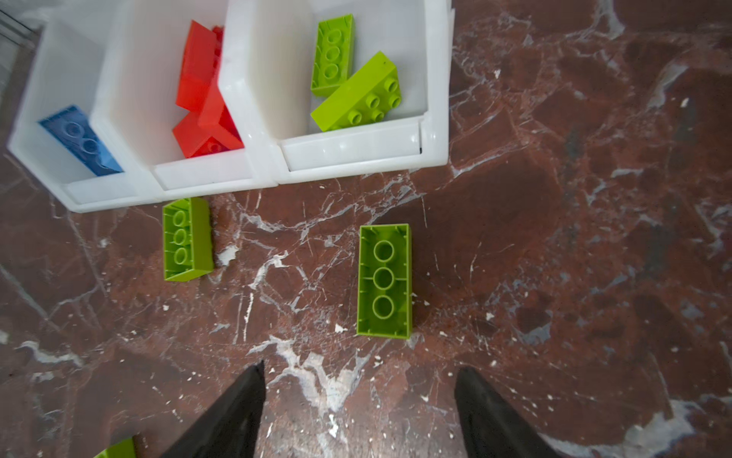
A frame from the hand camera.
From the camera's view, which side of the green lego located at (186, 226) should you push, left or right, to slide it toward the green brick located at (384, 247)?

left

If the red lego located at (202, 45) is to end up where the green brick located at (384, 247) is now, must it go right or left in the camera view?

right

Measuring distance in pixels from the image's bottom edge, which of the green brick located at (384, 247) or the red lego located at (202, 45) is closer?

the green brick

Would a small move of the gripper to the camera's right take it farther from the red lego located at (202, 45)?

yes

